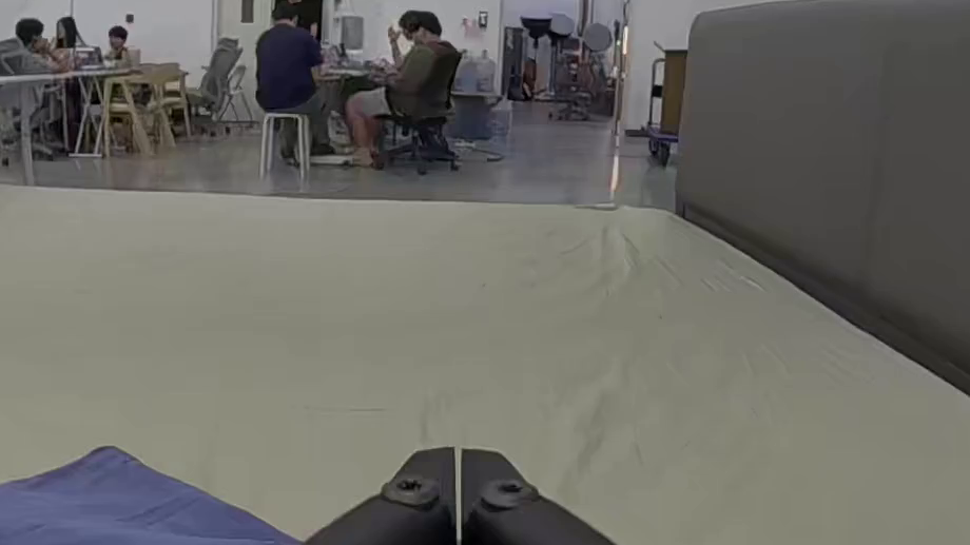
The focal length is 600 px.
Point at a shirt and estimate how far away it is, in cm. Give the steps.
Position in the image: (290, 54)
Opposite edges: (288, 25), (288, 110)
Size in pixels = 110 - 25 = 85 px
Real size ≈ 58.8 cm
Depth = focal length * real size / size in pixels = 600 * 58.8 / 85 = 415.1 cm
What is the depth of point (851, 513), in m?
0.39
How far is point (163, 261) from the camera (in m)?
0.92
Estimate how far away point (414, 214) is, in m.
1.33
